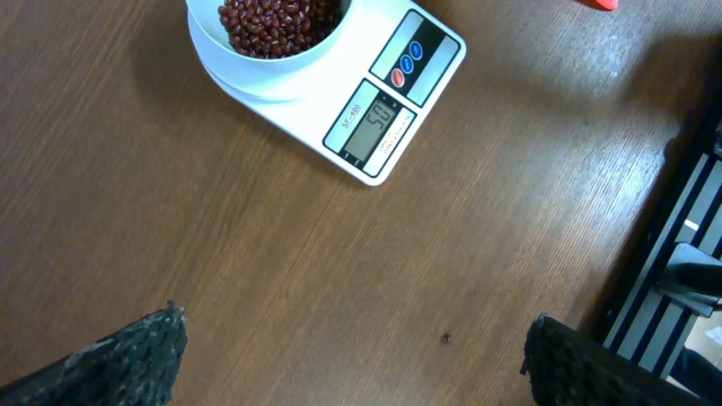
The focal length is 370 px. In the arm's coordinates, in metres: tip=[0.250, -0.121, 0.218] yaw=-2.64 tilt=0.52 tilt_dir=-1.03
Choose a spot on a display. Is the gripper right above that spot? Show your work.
Display: at (375, 124)
Where the gripper would land: (366, 259)
Offset right in the picture ≈ 0.007 m
Offset up in the picture ≈ 0.116 m
Picture right, in the arm's axes = (cos(yaw), sin(yaw)) = (cos(-2.64), sin(-2.64)) = (-0.877, -0.481)
Picture up, in the arm's axes = (-sin(yaw), cos(yaw)) = (0.481, -0.877)
Move = offset right * picture right + offset up * picture up = 0.007 * (-0.877, -0.481) + 0.116 * (0.481, -0.877) = (0.050, -0.105) m
Goal = tip + move = (0.250, -0.121) + (0.050, -0.105) = (0.300, -0.226) m
Length of the move = sqrt(0.050^2 + (-0.105)^2) = 0.116 m
Lined up (within 0.02 m)? 0.116 >= 0.02, so no
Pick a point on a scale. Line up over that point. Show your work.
Scale: at (350, 102)
Where the gripper would land: (366, 259)
Offset right in the picture ≈ -0.014 m
Offset up in the picture ≈ 0.134 m
Picture right, in the arm's axes = (cos(yaw), sin(yaw)) = (cos(-2.64), sin(-2.64)) = (-0.877, -0.481)
Picture up, in the arm's axes = (-sin(yaw), cos(yaw)) = (0.481, -0.877)
Move = offset right * picture right + offset up * picture up = -0.014 * (-0.877, -0.481) + 0.134 * (0.481, -0.877) = (0.077, -0.111) m
Goal = tip + move = (0.250, -0.121) + (0.077, -0.111) = (0.327, -0.232) m
Length of the move = sqrt(0.077^2 + (-0.111)^2) = 0.135 m
Lined up already (within 0.02 m)? 0.135 >= 0.02, so no
